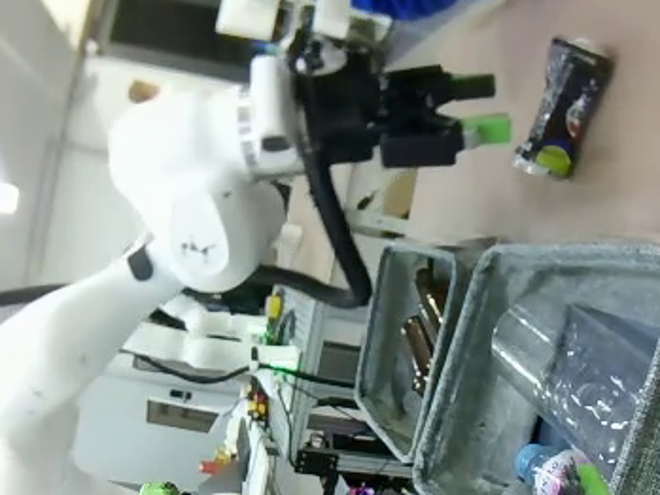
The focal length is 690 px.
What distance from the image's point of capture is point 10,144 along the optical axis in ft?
12.98

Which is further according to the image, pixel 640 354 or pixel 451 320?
pixel 451 320

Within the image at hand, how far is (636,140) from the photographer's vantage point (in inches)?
20.99

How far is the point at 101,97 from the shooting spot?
5035 mm

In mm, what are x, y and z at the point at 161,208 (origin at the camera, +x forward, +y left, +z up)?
(579, 144, 35)

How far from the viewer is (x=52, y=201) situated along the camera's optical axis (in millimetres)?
4854

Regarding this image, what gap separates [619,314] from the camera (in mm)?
502

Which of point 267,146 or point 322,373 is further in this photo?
point 322,373

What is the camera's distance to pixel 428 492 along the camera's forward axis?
0.54 meters

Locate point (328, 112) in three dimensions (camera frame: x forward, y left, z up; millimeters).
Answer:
(550, 2, 109)

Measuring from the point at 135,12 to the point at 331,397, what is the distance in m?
4.49

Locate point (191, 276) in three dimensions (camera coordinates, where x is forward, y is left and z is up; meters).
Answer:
(0.588, 0.119, -0.024)

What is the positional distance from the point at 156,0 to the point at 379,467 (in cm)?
474.0

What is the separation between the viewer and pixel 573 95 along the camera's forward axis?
59.6cm

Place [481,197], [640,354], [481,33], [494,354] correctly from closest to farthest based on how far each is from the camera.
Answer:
[640,354]
[494,354]
[481,197]
[481,33]

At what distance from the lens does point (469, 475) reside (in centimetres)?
58.5

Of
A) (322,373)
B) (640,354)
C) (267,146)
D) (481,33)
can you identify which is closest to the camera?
(640,354)

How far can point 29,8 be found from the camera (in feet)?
13.05

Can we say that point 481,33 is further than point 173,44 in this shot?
No

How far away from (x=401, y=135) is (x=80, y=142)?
191.72 inches

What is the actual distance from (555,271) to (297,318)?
1816mm

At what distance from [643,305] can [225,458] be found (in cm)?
259.2

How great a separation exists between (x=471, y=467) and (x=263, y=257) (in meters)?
0.27
